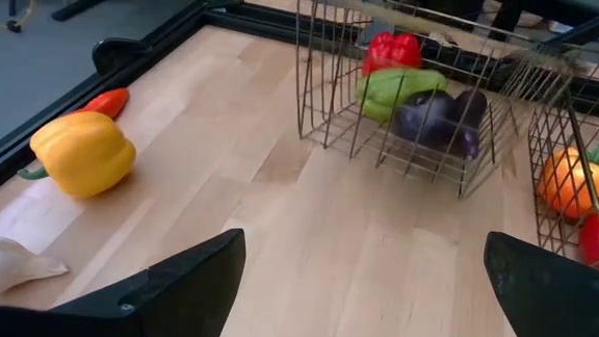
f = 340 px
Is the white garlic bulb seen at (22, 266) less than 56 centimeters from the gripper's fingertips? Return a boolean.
True
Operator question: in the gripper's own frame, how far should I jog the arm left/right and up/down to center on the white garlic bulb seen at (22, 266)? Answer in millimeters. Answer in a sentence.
To center the white garlic bulb seen at (22, 266) on the tool axis, the gripper moves 264 millimeters left and 96 millimeters down.
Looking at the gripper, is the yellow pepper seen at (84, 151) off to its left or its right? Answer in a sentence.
Measured against the claw, the yellow pepper seen at (84, 151) lies left.
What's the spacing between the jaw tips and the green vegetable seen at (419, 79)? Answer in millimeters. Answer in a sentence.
From the fingertips, the distance to the green vegetable seen at (419, 79) comes to 271 millimeters.
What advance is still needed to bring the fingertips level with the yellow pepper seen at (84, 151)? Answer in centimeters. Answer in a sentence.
Moving straight along its axis, the tool tip reaches the level of the yellow pepper seen at (84, 151) after 20.5 centimeters.
